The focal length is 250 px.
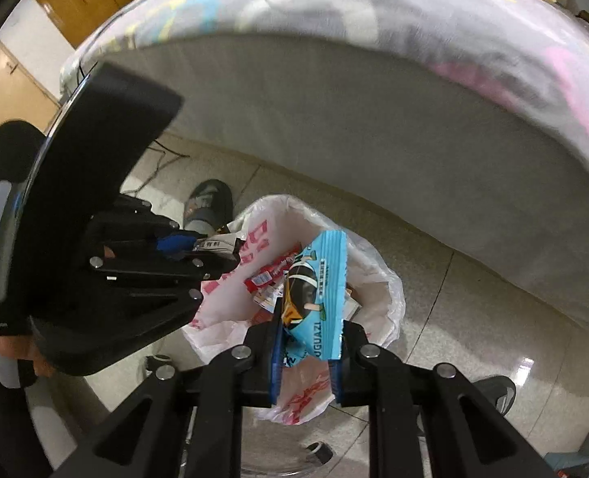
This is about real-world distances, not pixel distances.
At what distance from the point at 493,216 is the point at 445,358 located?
0.370 m

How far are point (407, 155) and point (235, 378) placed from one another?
0.192 m

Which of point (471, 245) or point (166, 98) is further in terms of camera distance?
point (471, 245)

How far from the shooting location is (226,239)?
16.8cm

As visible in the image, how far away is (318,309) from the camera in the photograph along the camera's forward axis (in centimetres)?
8.4

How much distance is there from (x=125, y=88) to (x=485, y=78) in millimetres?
153

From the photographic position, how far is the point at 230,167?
61.0cm

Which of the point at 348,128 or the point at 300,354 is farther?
the point at 348,128

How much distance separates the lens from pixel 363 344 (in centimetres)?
8.2

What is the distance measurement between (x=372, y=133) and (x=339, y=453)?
0.570 m

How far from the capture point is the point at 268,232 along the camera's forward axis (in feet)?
1.189

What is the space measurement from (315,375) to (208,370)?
30.9 centimetres

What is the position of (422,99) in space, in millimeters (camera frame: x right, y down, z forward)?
(76, -85, 119)

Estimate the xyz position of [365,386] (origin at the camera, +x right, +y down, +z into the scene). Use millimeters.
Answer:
(21, 44, 63)

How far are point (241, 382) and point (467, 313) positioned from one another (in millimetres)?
519

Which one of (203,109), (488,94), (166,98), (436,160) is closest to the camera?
(166,98)

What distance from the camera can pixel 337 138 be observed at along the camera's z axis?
21.3 centimetres

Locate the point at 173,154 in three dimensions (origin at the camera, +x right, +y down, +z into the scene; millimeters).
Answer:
(-373, -260, 672)

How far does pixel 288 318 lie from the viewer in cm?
9.0

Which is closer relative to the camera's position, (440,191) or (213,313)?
(440,191)

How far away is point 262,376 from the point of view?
69 millimetres

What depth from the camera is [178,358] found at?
1.618 feet

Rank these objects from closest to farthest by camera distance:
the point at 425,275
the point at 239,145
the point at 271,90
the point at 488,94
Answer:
the point at 488,94
the point at 271,90
the point at 239,145
the point at 425,275
